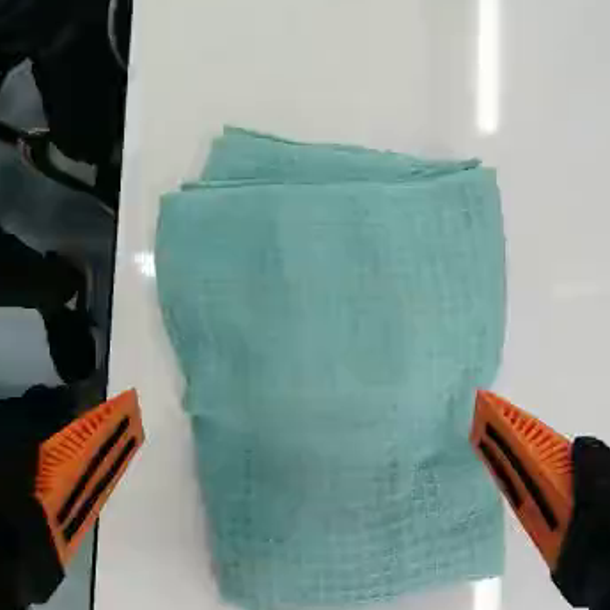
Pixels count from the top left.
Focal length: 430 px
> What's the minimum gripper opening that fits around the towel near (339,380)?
Somewhere near 17.1 centimeters.
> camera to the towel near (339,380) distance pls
It's 22.3 centimeters away.
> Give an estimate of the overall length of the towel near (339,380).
Roughly 24.3 centimeters at its longest.
